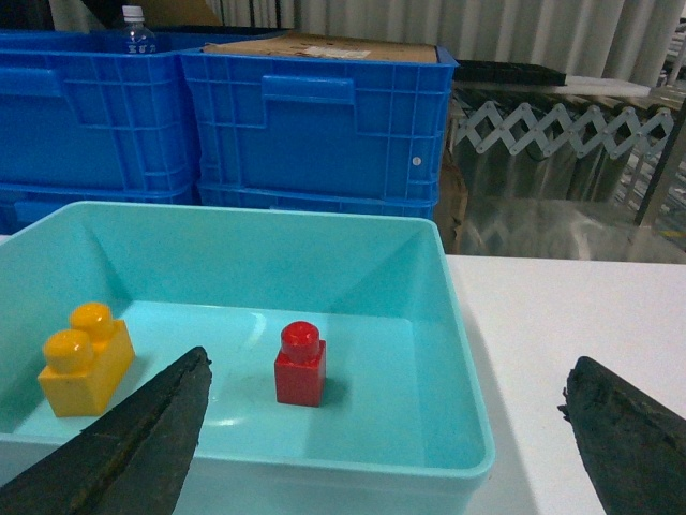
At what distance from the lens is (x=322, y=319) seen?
397 mm

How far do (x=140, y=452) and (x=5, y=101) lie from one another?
0.595 metres

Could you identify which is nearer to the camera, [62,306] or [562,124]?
[62,306]

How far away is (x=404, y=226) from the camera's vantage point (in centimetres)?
36.4

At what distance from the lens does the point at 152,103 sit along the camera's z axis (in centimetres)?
48.3

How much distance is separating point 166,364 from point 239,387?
6.7 centimetres

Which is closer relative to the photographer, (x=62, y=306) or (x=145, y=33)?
(x=62, y=306)

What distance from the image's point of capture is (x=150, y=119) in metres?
0.493

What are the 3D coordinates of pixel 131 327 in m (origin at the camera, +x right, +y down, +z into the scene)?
(-0.194, 0.052, 0.377)

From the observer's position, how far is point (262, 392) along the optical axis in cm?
31.5

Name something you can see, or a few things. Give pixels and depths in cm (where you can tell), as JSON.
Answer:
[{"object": "folding metal lattice", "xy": [557, 128], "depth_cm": 125.7}, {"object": "red block", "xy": [299, 366], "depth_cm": 28.7}, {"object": "pale turquoise blue box", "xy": [354, 225]}]

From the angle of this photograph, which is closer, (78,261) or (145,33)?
(78,261)

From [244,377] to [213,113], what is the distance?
0.338m

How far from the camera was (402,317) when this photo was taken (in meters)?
0.401

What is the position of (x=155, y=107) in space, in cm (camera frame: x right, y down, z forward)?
(-22.3, -18.4, 48.7)

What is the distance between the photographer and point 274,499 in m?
0.170

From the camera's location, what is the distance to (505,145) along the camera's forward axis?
127.0 centimetres

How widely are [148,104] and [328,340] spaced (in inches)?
13.60
